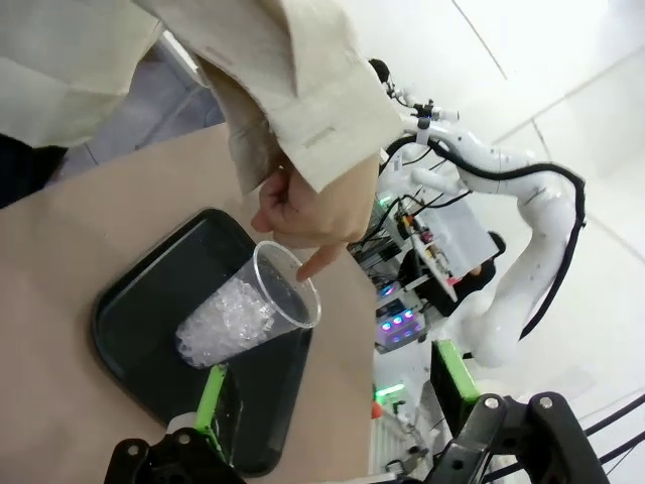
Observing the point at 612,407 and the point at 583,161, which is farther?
the point at 583,161

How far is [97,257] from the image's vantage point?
0.331 m

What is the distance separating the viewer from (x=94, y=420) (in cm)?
24.7

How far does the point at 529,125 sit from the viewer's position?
3369 mm

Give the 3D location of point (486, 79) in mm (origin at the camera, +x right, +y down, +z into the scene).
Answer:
(1635, -1938, 3274)

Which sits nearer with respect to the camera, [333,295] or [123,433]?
[123,433]

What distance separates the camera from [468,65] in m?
3.256

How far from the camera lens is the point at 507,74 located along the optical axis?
3.184 m

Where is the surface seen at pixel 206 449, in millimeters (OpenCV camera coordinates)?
(-35, 53, 89)

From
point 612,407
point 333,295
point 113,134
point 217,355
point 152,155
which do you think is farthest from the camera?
point 612,407

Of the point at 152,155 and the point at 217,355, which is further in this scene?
the point at 152,155

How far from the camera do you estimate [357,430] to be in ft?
1.901

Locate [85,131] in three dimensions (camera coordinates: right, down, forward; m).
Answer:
(-0.357, -0.188, 0.416)

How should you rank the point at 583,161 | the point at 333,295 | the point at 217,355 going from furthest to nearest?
the point at 583,161, the point at 333,295, the point at 217,355

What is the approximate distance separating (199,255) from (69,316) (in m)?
0.219

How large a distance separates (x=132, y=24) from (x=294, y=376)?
515 millimetres

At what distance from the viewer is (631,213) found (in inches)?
110.62

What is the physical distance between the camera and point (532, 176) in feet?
2.091

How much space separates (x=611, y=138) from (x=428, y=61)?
7.556ft

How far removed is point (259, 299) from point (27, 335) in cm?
21.5

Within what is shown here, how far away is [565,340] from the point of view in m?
2.598

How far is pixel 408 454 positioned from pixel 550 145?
3.818 meters

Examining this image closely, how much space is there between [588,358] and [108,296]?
306.3 centimetres
